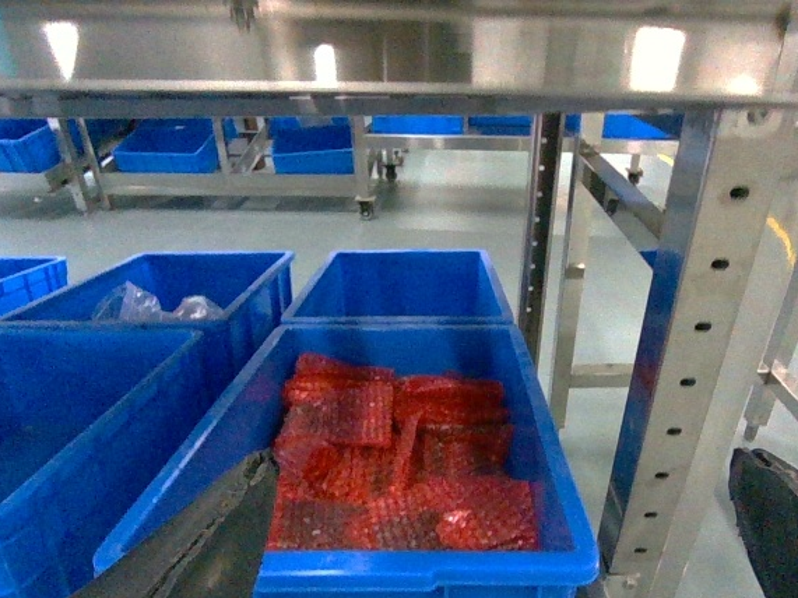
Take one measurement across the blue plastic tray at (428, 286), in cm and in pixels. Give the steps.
Actual size ≈ 34.4 cm
Edges: (306, 286), (501, 286)
Apparent size = 501 - 306 = 195 px
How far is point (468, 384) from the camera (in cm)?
74.1
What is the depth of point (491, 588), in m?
0.387
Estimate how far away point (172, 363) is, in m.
0.699
